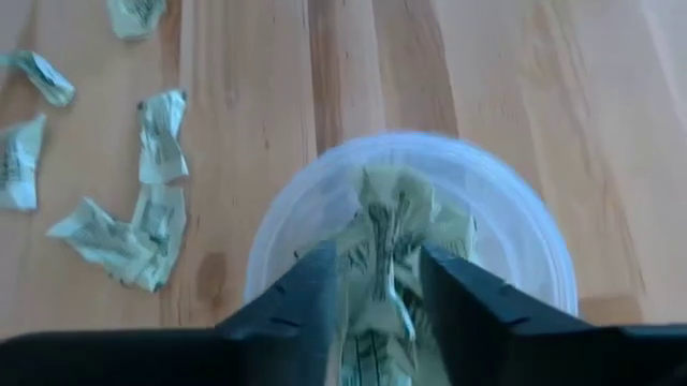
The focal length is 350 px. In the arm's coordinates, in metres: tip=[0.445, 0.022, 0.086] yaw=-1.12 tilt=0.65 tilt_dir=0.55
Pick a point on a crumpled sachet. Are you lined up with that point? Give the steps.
Crumpled sachet: at (382, 232)
Spot straight below the gripper: (382, 259)
Offset right in the picture ≈ 0.000 m
Offset up in the picture ≈ 0.009 m
Picture right, in the arm's axes = (cos(yaw), sin(yaw)) = (cos(-1.12), sin(-1.12)) = (0.436, -0.900)
Picture up, in the arm's axes = (-sin(yaw), cos(yaw)) = (0.900, 0.436)
Move = offset right × picture right + offset up × picture up = 0.000 × (0.436, -0.900) + 0.009 × (0.900, 0.436) = (0.008, 0.004) m
Target = tip + move = (0.445, 0.022) + (0.008, 0.004) = (0.453, 0.026) m
Distance to move = √(0.008² + 0.004²) = 0.009 m
Lined up (within 0.02 m)? 0.009 < 0.02, so yes
